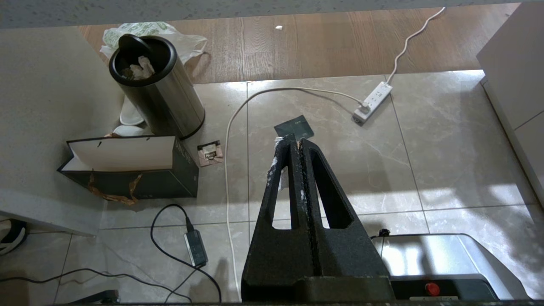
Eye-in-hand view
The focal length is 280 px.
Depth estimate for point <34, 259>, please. 96.9cm
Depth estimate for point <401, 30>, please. 134.8cm
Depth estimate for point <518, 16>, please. 92.4cm
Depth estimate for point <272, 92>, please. 120.8cm
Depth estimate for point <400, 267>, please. 64.8cm
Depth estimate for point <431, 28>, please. 134.5cm
